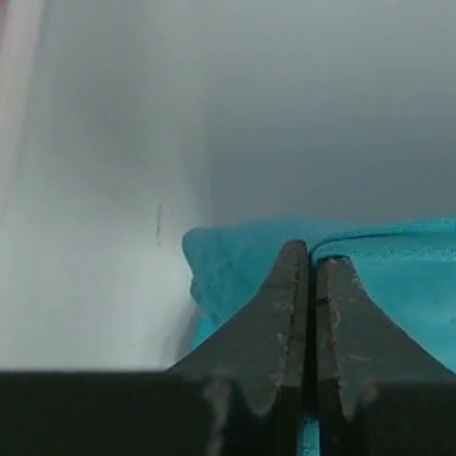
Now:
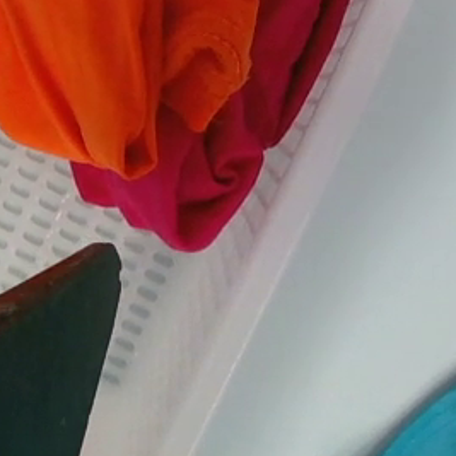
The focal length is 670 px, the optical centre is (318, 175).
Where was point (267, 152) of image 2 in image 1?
out of view
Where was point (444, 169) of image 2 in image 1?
out of view
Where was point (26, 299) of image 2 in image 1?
on the gripper
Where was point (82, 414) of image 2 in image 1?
on the gripper
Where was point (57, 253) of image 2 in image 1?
out of view
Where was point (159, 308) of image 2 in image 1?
out of view
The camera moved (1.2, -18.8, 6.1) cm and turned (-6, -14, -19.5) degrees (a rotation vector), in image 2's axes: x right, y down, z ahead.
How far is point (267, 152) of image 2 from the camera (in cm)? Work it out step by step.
Match in image 1: out of view, so can't triangulate
Depth ≈ 25.6 cm
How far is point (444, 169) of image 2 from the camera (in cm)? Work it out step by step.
Match in image 1: out of view, so can't triangulate
Depth ≈ 33.4 cm
